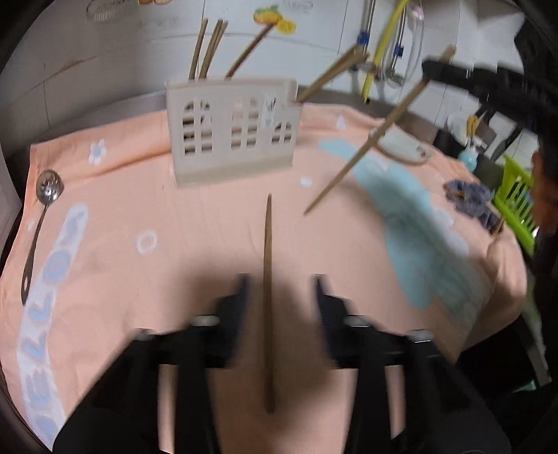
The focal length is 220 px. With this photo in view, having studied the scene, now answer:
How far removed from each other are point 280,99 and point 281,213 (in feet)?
0.503

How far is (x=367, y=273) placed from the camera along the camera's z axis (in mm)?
208

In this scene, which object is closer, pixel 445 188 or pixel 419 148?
pixel 445 188

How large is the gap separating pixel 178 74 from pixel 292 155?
270 millimetres

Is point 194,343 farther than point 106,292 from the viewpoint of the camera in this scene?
No

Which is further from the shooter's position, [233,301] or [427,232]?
[427,232]

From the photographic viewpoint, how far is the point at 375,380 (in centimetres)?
4.7

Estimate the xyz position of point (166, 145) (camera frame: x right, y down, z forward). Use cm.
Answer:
(-20.5, -14.4, 32.5)

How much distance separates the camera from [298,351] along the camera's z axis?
14.5cm

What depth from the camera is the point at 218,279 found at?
0.182 m

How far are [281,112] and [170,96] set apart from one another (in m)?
0.150

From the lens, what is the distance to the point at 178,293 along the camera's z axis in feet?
0.540

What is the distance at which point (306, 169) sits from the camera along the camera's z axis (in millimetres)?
351

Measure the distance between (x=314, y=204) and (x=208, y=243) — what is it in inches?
5.50

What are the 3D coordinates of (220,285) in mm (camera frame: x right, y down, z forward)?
(-53, 52, 178)

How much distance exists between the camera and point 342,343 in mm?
71

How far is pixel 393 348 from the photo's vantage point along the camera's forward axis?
0.065 meters

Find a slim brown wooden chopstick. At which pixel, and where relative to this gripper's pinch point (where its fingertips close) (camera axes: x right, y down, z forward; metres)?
(268,300), offset (-0.011, 0.028, 0.043)

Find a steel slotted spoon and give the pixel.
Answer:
[42,217]
